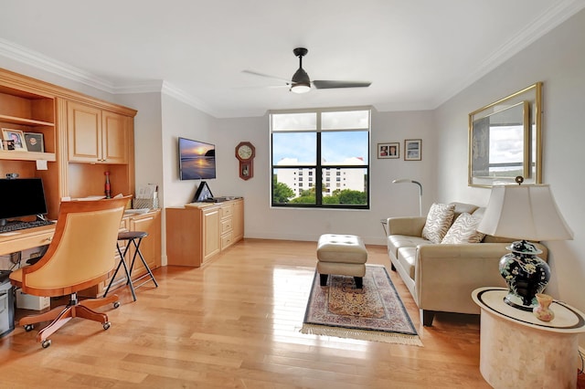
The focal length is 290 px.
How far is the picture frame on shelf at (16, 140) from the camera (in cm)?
272.7
